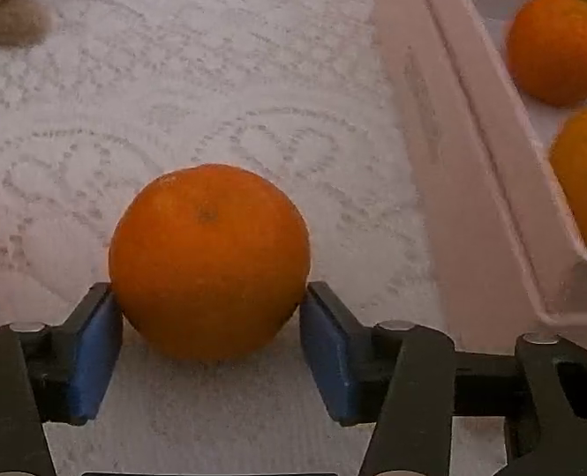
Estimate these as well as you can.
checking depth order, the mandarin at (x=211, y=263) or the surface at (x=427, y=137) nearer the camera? The mandarin at (x=211, y=263).
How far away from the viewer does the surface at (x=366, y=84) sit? About 25.1 centimeters.
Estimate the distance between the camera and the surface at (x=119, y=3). About 27.6 centimeters.
